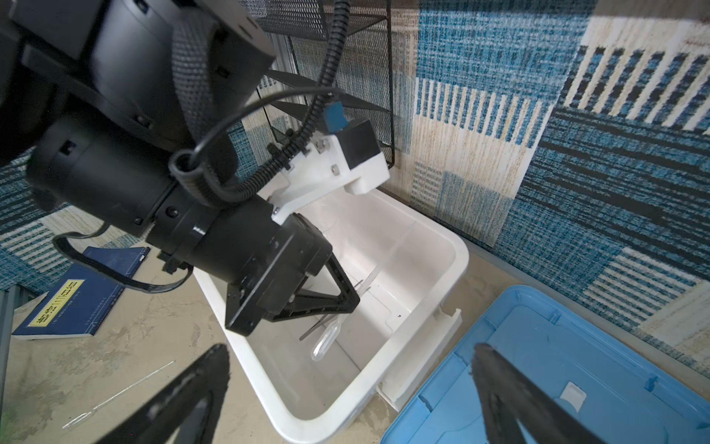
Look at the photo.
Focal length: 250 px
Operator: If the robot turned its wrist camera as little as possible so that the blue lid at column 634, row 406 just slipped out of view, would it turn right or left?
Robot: left
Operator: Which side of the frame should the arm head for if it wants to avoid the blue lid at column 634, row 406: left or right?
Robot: left
